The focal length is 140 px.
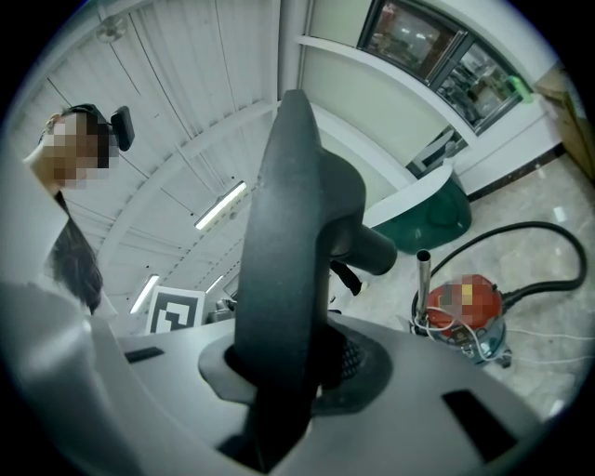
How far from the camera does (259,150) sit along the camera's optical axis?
7.752 feet

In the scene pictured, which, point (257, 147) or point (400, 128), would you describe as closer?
point (400, 128)

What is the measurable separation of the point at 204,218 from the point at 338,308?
2.509 m

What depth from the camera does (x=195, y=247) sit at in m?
2.799

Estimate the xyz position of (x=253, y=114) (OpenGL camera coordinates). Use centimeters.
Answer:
(-62.0, 170.6, -149.0)

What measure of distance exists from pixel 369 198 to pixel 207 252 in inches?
160.33

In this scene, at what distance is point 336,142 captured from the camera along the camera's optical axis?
5.872ft

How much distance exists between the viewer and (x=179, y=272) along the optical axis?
289.2 centimetres

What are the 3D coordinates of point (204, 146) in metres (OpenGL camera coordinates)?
(-1.155, 1.138, -1.331)

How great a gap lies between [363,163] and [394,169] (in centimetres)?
48.8

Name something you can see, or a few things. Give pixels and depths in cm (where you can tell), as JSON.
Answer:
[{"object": "red vacuum", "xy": [485, 327]}, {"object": "vacuum wand", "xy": [424, 284], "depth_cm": 26.0}, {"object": "black nozzle", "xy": [291, 214], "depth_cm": 5.7}]

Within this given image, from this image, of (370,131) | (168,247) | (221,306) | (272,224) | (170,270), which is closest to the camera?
(272,224)

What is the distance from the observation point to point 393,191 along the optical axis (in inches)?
66.10

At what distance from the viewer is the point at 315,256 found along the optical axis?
56 mm

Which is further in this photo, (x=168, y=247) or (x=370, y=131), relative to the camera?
(x=168, y=247)

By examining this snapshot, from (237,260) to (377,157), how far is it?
5850mm

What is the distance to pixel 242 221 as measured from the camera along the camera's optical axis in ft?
12.917

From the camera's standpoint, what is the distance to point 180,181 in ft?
5.108
